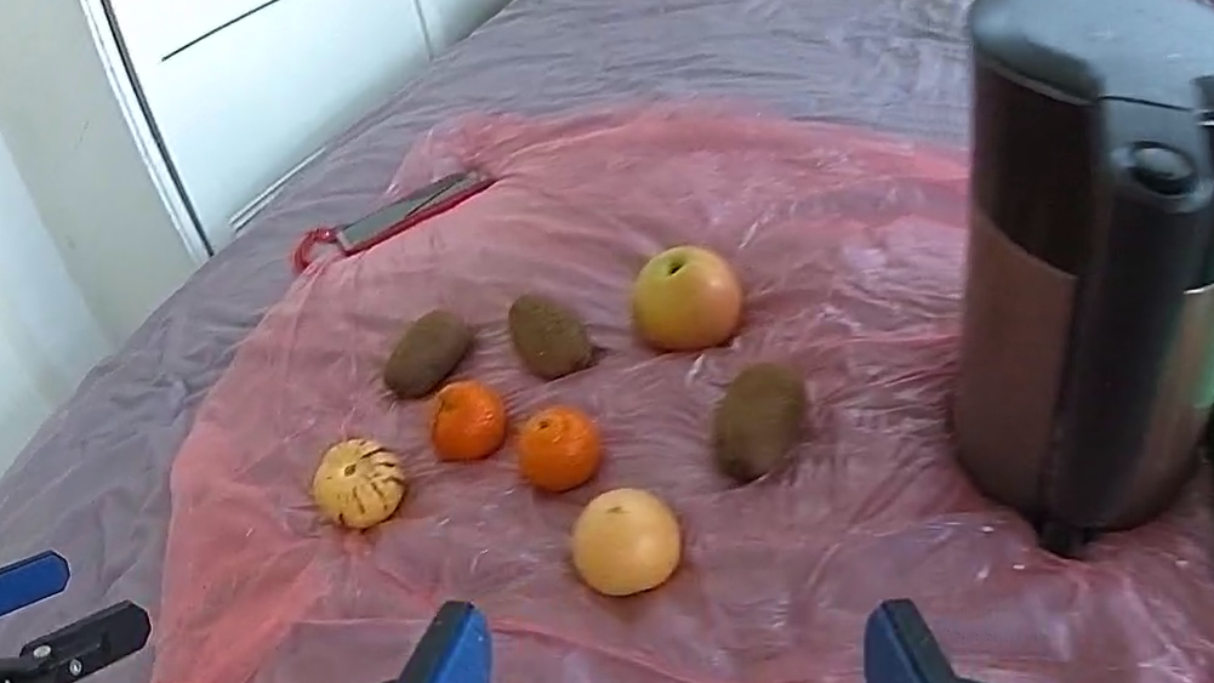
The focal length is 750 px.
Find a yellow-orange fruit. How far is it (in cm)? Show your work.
Position in the image: (627, 539)
Edge pixels: (569, 542), (682, 542)
Size in the image = 682 - 569 = 113 px
True size ≈ 5.4 cm
Depth = focal length * true size / size in the image = 750 * 5.4 / 113 = 35.8 cm
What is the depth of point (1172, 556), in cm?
29.2
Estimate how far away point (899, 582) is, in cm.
31.7
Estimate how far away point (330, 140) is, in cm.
120.7
